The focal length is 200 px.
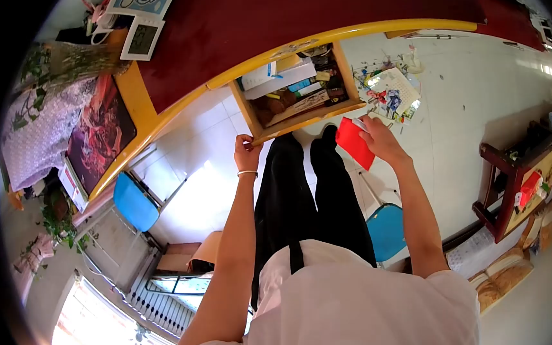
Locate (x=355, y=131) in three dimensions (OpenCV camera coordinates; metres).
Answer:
(0.192, -0.101, 0.448)

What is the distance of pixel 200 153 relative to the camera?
1360 millimetres

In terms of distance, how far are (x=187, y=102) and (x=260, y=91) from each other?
202mm

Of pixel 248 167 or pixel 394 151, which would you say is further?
pixel 248 167

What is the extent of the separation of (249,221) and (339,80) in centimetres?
45.1

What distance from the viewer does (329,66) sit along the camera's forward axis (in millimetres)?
500

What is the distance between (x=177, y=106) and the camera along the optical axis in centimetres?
44.8

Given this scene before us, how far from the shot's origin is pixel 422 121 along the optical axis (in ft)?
3.234

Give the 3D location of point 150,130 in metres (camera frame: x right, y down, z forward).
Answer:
(-0.363, -0.122, 0.475)

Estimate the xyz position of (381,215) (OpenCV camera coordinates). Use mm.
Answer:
(496, 203, 823)

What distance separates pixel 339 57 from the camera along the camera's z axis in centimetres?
44.8

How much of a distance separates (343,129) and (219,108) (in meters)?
0.861

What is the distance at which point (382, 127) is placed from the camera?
0.395 meters

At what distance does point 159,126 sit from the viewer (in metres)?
0.484

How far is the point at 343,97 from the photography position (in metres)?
0.523

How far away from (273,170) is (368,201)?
86.9 cm

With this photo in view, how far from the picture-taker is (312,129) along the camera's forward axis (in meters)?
1.139

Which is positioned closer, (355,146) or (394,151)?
(394,151)

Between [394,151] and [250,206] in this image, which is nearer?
[394,151]

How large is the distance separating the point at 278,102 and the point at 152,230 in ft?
6.356

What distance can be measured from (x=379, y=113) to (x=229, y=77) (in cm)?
92.0
